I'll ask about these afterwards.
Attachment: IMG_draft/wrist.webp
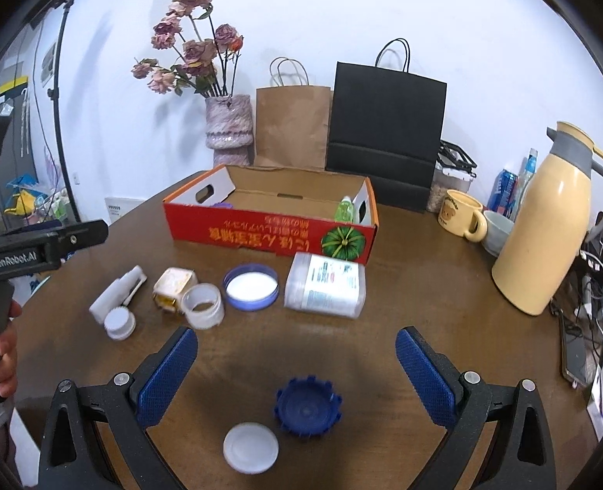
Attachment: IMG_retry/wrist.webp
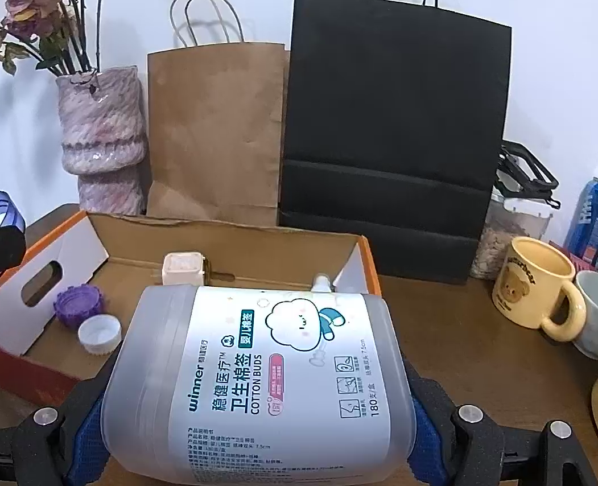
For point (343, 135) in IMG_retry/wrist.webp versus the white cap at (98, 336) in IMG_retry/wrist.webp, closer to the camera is the white cap at (98, 336) in IMG_retry/wrist.webp.
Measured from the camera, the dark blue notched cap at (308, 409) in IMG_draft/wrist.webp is 16 cm away.
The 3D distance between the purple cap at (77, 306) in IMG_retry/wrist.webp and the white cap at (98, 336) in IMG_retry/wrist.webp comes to 5 cm.
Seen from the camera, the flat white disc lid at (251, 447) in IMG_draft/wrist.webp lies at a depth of 12 cm.
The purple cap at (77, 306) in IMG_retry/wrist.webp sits 28 cm from the camera.
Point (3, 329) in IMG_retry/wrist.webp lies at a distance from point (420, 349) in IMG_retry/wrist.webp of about 39 cm.
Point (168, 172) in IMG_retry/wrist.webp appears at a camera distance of 47 cm.
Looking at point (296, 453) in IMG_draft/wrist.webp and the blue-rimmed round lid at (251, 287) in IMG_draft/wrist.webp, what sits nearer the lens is point (296, 453) in IMG_draft/wrist.webp.
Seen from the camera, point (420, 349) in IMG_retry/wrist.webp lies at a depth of 31 cm.
